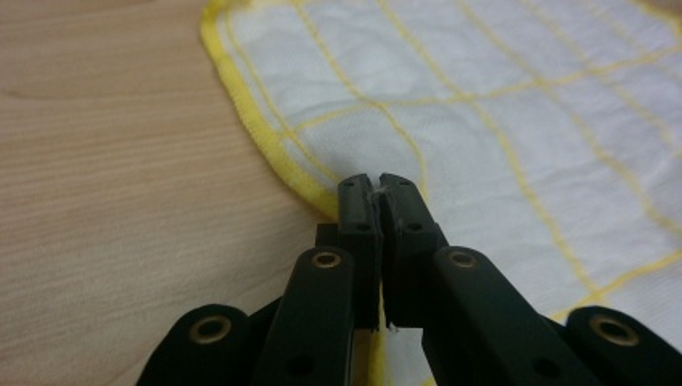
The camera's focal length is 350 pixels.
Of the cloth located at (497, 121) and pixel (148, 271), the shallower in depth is pixel (148, 271).
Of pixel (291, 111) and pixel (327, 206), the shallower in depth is pixel (327, 206).
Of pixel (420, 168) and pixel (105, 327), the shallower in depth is pixel (105, 327).
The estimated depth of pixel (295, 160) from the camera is 133 millimetres.
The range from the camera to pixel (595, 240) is 135 millimetres.
